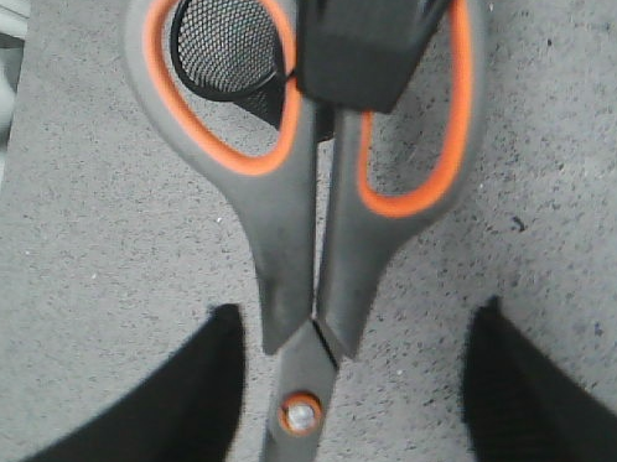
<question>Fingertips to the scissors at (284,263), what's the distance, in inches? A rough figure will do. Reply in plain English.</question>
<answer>The gap from the gripper tips to the scissors at (284,263) is around 1 inch.</answer>
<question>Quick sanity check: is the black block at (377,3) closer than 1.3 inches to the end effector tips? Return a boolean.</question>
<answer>false</answer>
